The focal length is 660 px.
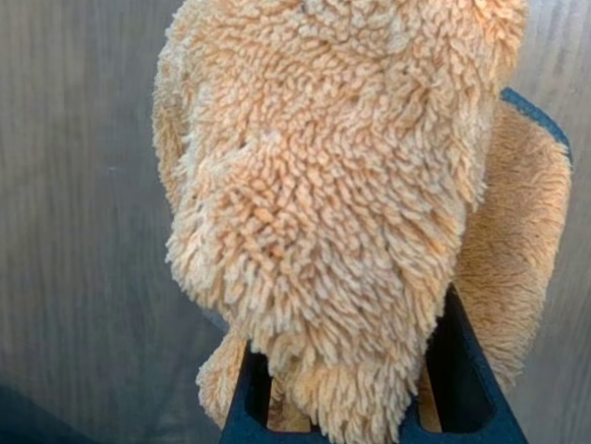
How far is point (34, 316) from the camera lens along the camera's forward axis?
19.04 inches

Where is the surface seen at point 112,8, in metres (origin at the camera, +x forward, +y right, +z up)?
(0.397, -0.111, 0.128)

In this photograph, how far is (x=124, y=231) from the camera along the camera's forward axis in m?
0.455

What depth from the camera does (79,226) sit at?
0.454m

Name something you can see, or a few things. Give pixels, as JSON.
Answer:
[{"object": "orange-tan fuzzy cloth", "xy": [343, 137]}]

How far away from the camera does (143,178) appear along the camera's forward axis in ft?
1.444

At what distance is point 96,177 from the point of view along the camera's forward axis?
44.0cm

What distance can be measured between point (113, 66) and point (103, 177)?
0.074m

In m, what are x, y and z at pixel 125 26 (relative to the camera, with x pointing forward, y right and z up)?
(0.402, -0.104, 0.118)

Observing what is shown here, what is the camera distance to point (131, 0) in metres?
0.395

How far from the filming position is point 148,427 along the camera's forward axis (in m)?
0.525

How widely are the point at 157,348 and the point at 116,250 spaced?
0.086 meters

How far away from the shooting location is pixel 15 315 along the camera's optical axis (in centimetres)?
48.4
